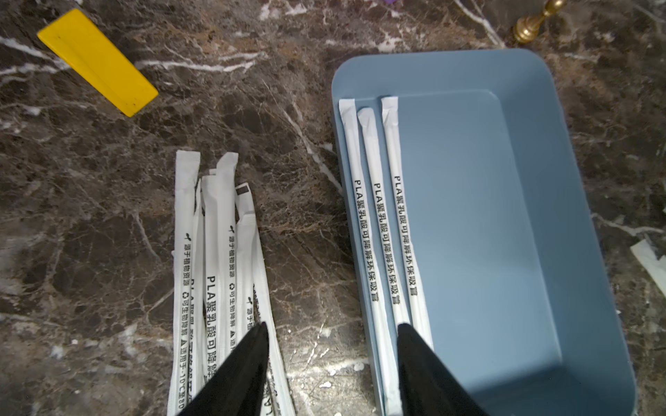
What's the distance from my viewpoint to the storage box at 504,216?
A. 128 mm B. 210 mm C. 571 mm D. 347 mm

B. 210 mm

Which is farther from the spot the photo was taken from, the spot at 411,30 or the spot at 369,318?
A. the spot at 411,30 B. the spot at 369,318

A. the spot at 411,30

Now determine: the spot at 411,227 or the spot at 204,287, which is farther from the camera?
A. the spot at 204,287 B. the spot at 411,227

B. the spot at 411,227

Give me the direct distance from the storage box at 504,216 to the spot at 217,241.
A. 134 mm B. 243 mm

B. 243 mm

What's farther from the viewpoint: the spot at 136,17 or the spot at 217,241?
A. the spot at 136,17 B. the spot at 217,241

A. the spot at 136,17

